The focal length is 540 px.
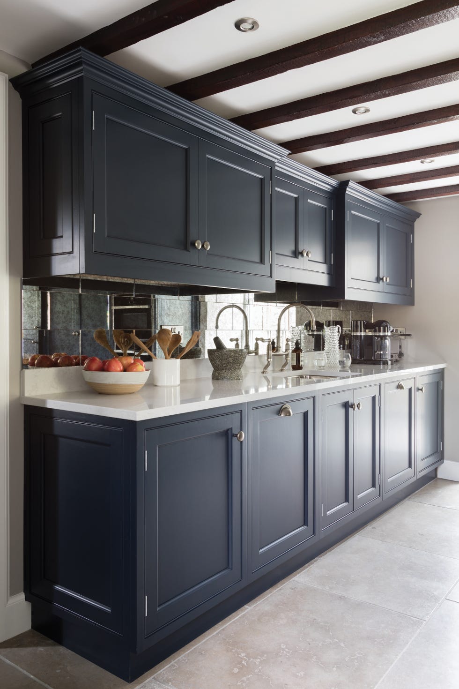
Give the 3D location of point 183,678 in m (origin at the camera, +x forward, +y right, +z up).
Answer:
(1.90, -0.16, -1.18)

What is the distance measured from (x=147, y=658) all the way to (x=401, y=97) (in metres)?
2.67

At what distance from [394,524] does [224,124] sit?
260 cm

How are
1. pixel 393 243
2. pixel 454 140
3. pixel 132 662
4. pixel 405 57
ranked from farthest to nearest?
1. pixel 393 243
2. pixel 454 140
3. pixel 405 57
4. pixel 132 662

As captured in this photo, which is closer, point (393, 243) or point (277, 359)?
point (277, 359)

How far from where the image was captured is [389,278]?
4.23 meters

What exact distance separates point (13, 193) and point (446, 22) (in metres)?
1.75

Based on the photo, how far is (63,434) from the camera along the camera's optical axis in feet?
6.70

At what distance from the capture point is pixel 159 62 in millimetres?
2211

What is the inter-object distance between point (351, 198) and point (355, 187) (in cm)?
8

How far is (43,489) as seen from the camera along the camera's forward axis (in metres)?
2.15

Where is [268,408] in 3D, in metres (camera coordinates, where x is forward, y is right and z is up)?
(2.44, 0.18, -0.29)

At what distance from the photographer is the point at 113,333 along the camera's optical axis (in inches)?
97.0

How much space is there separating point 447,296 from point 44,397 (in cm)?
348

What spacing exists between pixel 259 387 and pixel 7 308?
1.17 metres

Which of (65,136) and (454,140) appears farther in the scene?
(454,140)

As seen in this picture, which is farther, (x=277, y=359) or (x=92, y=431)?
(x=277, y=359)

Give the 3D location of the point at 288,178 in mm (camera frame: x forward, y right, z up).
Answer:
(3195, 353, 985)

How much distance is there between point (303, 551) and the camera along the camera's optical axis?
282 centimetres

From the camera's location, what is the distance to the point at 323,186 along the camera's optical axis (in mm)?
3537

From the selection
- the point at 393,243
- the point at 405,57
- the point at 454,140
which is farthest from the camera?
the point at 393,243

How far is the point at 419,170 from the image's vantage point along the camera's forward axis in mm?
3732

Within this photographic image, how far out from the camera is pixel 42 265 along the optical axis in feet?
6.92
